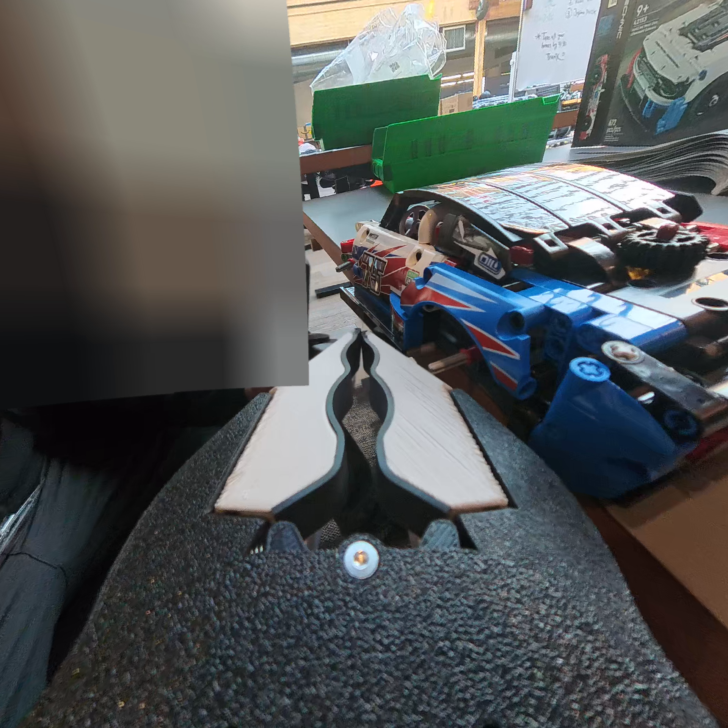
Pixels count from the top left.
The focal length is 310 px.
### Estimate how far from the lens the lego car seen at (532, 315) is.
Roughly 86 mm.

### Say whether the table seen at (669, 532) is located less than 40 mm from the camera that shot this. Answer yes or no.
No.

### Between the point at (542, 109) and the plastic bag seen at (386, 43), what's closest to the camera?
The point at (542, 109).

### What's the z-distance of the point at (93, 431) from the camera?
I'd say 348 mm.

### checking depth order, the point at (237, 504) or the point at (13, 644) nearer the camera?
Should be the point at (237, 504).

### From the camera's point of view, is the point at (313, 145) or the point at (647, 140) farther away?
I think the point at (313, 145).

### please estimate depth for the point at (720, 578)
It's about 73 mm away.

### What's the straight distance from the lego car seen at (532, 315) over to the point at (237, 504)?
88 mm

